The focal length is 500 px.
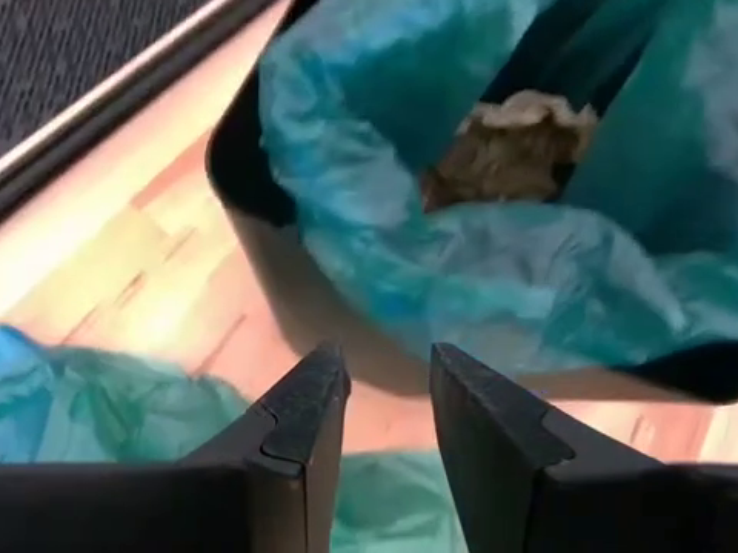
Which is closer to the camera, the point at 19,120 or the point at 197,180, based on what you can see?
the point at 197,180

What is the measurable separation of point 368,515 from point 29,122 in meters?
0.608

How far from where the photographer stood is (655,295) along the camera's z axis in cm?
14.2

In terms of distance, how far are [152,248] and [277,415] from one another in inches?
13.31

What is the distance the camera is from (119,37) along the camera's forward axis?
67.1cm

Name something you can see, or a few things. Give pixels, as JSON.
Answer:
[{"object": "trash", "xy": [506, 146]}]

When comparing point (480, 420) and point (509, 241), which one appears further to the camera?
point (509, 241)

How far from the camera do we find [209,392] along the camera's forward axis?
308mm

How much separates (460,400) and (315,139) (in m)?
0.082

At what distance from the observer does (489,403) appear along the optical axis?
0.076m

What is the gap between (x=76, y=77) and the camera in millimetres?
634

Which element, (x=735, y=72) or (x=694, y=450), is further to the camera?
(x=694, y=450)

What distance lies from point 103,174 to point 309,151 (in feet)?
1.043

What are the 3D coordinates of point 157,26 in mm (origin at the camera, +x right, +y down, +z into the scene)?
(-300, -354, 692)

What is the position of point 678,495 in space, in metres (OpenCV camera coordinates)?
(0.025, 0.017, 0.040)

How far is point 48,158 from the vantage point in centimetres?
36.7

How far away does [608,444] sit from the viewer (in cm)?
6.4

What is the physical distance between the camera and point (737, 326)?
0.492ft
